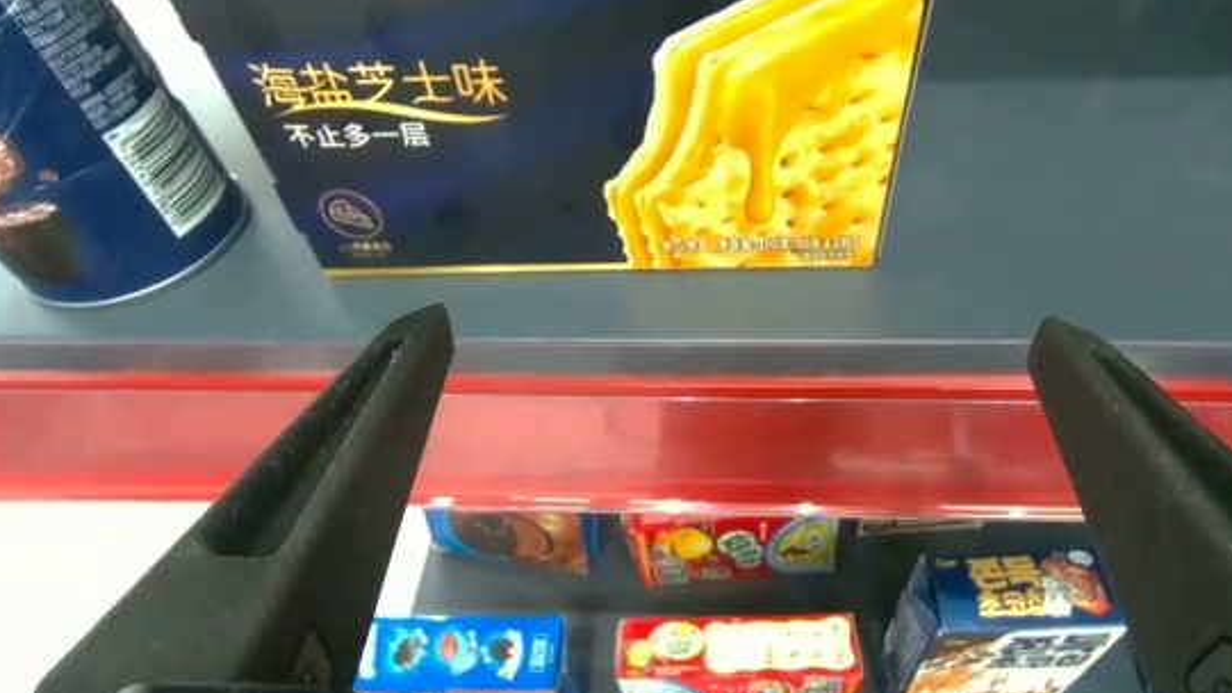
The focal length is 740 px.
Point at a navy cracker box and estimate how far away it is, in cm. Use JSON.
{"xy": [522, 117], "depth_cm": 17.9}
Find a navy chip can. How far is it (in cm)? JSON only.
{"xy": [96, 197], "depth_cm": 19.4}
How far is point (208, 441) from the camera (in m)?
0.217
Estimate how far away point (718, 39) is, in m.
0.158
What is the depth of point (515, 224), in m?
0.206
